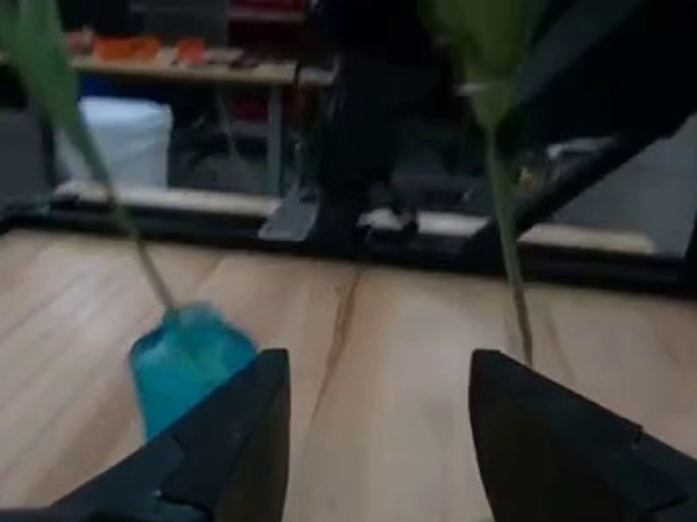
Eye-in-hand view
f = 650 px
**Question:** With sorted(objs, key=lambda o: o.x), would the blue vase located at 187,356 appear before or after a detection at the image's centre column?
**Answer:** before

**Question:** Would nudging the camera rightward bring the blue vase located at 187,356 closer to the middle of the view?
**Answer:** no

